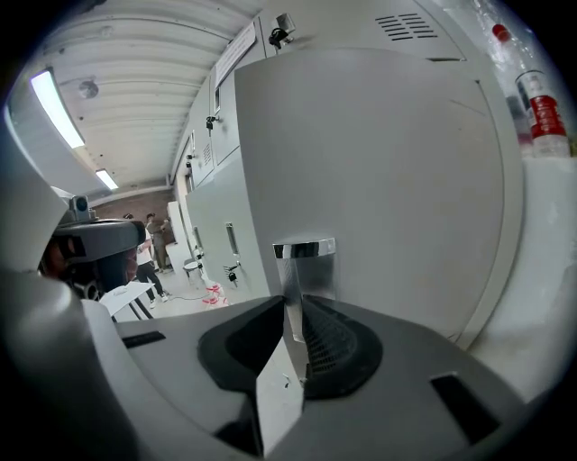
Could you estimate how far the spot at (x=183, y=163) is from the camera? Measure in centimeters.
247.2 cm
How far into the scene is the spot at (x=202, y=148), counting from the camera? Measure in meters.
0.424 m
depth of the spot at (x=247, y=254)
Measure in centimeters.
35.1 cm
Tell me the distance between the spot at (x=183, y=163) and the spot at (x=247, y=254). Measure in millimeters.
3538 mm
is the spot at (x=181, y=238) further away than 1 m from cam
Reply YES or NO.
YES
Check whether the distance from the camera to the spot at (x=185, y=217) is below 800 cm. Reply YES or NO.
YES
